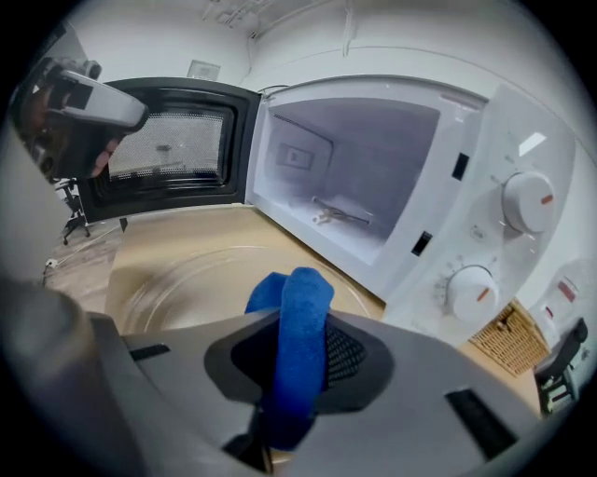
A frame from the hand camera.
Q: Between the plate seen at x=183, y=279 and the cloth seen at x=300, y=320, which is nearer the lens?
A: The cloth.
Q: Straight-line distance, the plate seen at x=183, y=279 to the cloth seen at x=300, y=320?
A: 138 mm.
Q: At what distance from the camera does the point at x=180, y=235 appear?
A: 184 mm.
Q: Estimate the distance that separates the point at x=256, y=148 and the point at x=180, y=235.
A: 218 mm.
Q: farther from camera: the point at x=314, y=109 than the point at x=201, y=166?
A: No.
Q: checking depth order, the point at x=256, y=148 or the point at x=354, y=222 nearer the camera?
A: The point at x=256, y=148.
Q: Work out how far the point at x=192, y=146 is from the camera's viewpoint.
A: 195 mm.
